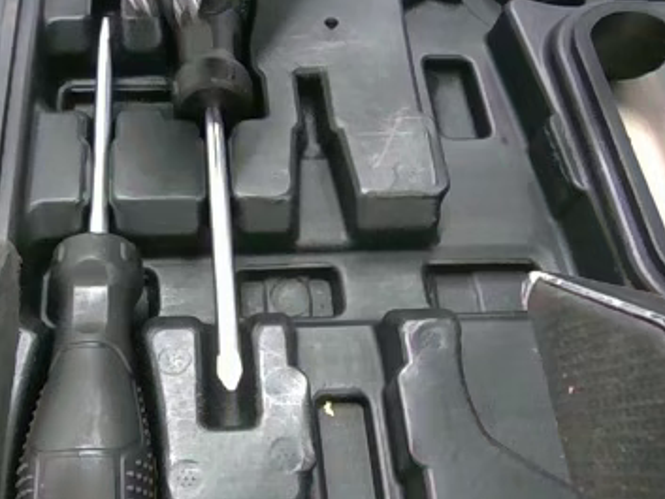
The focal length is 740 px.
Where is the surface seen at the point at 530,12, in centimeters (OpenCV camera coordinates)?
(5.4, -6.6, 22.4)

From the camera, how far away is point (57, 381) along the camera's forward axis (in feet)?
0.43

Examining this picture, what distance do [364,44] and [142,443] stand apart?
0.13m

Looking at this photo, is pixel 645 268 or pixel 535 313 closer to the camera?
pixel 535 313

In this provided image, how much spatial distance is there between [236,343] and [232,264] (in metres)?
0.02

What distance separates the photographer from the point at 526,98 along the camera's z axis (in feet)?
0.70

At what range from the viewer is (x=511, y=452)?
0.500 ft

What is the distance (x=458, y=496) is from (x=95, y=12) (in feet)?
0.51

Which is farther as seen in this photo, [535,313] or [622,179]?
[622,179]

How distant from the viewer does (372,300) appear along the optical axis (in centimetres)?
17.7

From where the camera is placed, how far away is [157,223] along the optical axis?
16.9 centimetres

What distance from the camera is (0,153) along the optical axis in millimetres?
159

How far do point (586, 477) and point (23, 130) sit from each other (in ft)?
0.45

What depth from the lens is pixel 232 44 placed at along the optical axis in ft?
0.63

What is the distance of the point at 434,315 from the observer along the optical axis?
163mm

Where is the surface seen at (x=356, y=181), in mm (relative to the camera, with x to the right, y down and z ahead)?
(5, -16, 180)

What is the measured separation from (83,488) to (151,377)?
29mm

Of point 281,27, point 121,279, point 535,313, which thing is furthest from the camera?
point 281,27

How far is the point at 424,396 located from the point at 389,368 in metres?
0.01

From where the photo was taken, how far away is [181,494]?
0.13 m

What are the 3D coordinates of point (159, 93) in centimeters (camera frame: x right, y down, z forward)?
(-4.7, -4.2, 19.9)

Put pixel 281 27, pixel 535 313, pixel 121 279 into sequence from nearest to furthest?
1. pixel 535 313
2. pixel 121 279
3. pixel 281 27
